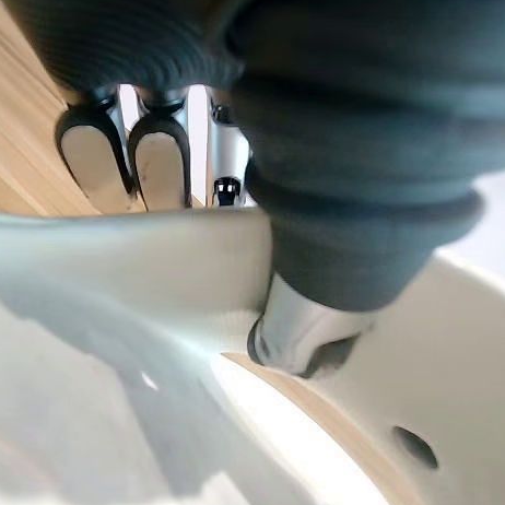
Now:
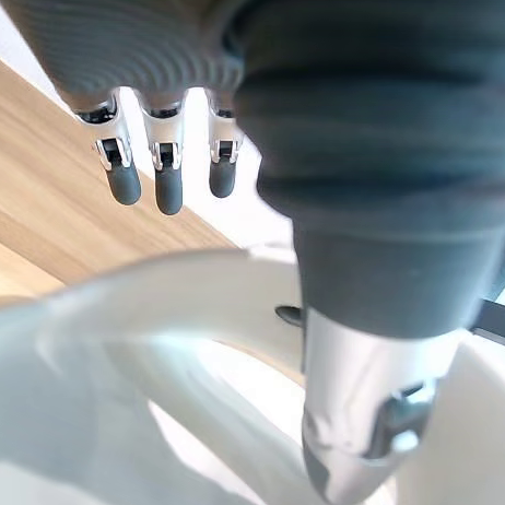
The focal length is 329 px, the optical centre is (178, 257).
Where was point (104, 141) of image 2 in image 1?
moved
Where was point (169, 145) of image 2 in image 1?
moved
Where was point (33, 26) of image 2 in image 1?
on the gripper
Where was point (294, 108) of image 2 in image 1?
on the gripper
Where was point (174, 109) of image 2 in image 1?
on the gripper
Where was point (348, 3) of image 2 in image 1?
on the gripper
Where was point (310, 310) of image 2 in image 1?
on the gripper
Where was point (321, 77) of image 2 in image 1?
on the gripper
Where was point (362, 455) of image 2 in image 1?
on the gripper
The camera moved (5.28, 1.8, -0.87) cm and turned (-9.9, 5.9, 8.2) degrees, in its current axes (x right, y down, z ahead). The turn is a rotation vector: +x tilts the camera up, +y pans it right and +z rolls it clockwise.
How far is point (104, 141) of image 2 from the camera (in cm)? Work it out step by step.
Match in image 1: it moved, so can't triangulate
Estimated depth ≈ 12.0 cm
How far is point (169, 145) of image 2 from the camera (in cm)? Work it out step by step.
Match in image 1: it moved, so can't triangulate
Estimated depth ≈ 12.3 cm
